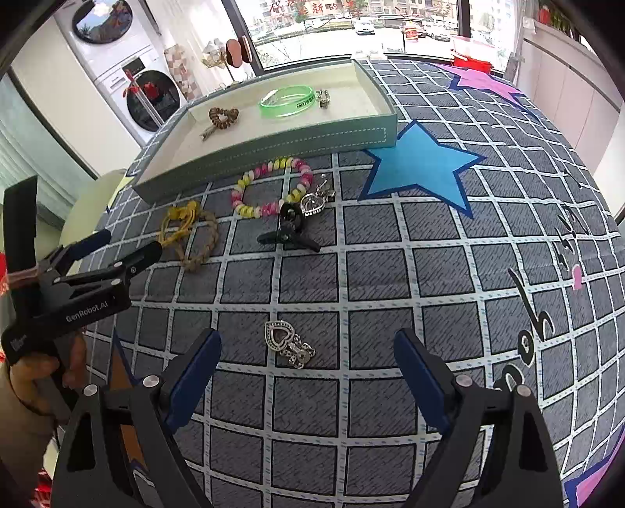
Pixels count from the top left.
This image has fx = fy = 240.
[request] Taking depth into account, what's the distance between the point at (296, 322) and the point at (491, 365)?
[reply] 123 mm
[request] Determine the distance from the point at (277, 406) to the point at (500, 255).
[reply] 174 mm
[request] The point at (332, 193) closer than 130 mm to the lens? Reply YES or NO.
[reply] NO
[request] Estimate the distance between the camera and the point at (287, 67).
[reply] 1483 mm
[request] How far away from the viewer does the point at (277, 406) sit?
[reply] 120 mm
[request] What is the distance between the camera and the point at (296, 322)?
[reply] 141 mm
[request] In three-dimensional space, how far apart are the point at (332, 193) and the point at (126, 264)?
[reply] 166 mm
